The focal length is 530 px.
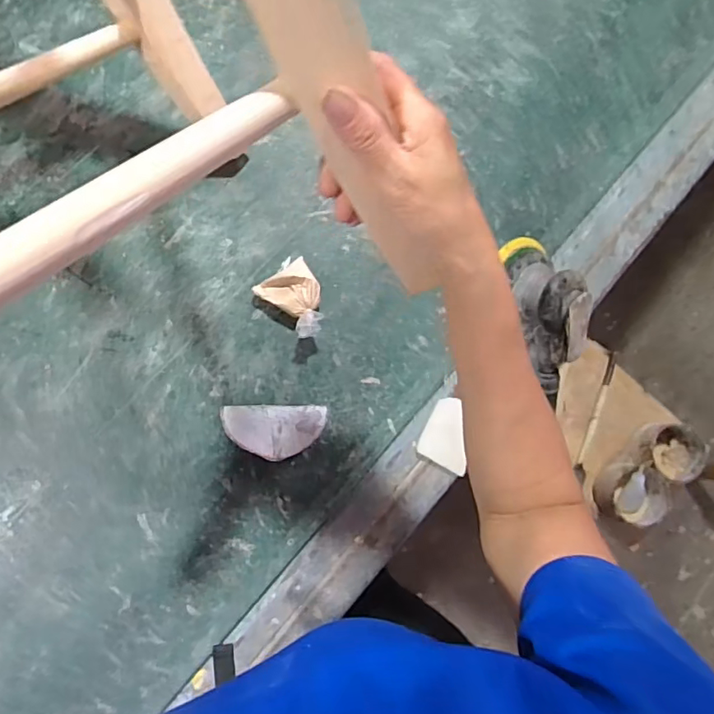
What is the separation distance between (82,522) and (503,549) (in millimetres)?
433

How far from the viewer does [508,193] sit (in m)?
0.65

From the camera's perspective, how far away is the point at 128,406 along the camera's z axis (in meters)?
0.58

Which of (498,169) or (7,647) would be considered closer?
(7,647)

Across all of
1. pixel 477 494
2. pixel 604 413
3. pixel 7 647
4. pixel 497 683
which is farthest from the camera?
pixel 604 413

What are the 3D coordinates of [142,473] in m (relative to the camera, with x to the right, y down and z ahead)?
(-0.230, 0.125, 0.569)

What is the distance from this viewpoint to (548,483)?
367mm

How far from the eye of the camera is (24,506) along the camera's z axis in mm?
549

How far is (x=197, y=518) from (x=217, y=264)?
0.28 metres

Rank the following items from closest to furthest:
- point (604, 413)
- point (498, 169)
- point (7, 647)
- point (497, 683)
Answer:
point (497, 683) < point (7, 647) < point (498, 169) < point (604, 413)

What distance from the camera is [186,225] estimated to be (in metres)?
0.61

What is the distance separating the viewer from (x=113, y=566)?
0.55 m

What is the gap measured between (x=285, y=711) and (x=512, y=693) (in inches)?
4.53

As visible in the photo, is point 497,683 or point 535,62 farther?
point 535,62

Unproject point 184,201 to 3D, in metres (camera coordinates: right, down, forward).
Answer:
(-0.198, -0.178, 0.611)

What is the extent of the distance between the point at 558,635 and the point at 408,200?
245mm

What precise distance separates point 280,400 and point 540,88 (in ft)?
1.67

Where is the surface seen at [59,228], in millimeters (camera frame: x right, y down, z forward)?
(-129, -56, 230)

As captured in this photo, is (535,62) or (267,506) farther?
(535,62)

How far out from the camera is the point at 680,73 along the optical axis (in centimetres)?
69.7

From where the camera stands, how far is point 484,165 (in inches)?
25.81

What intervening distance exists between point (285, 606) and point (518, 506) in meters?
0.32

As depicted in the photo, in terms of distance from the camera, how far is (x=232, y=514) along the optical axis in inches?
22.75
